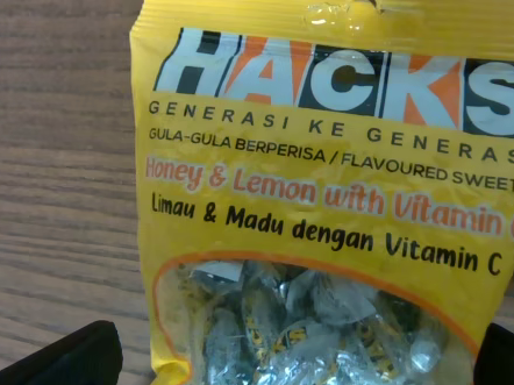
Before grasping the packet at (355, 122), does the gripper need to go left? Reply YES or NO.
NO
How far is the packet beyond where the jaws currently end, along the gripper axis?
Counting only the direction the gripper points, the packet is ahead of the jaw tips by 1.3cm.
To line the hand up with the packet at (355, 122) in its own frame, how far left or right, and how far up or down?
In the gripper's own frame, pointing the fingers straight at the packet at (355, 122) calls for a shift of 1.5cm to the right and 5.3cm up.
